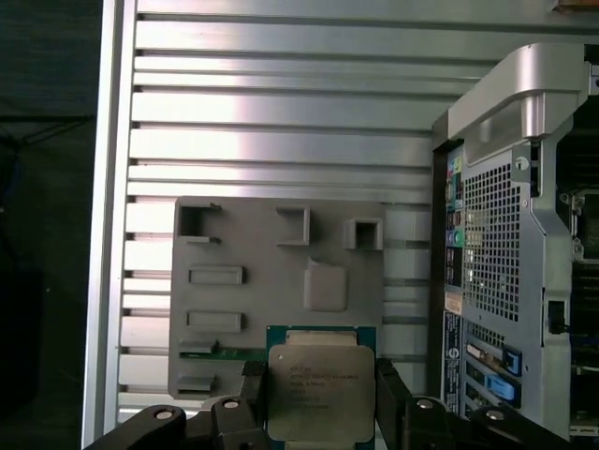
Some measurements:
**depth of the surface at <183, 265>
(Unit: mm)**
384 mm

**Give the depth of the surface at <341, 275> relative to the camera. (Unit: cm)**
24.6 cm

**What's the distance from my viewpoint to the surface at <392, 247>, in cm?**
39.3 cm

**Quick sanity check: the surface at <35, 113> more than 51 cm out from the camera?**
yep

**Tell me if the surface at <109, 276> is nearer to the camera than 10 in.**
nope

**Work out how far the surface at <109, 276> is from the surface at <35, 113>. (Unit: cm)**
120.3 cm

